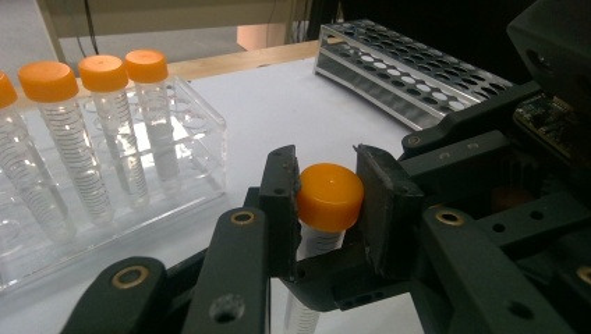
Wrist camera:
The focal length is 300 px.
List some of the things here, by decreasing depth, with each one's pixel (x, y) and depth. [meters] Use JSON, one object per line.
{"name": "metal test tube rack", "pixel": [414, 82], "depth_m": 0.384}
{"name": "clear plastic tube rack", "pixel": [198, 138], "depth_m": 0.208}

